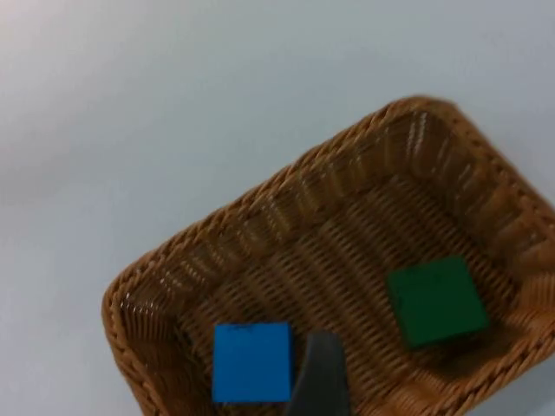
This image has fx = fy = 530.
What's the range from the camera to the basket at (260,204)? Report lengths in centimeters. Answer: 37.5 centimeters.
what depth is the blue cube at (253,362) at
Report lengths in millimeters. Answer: 342 millimeters.
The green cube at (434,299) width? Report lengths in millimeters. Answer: 54 millimeters.
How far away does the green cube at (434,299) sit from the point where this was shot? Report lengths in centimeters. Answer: 34.1 centimeters.
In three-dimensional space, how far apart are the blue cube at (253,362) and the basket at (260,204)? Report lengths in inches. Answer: 4.3 inches.
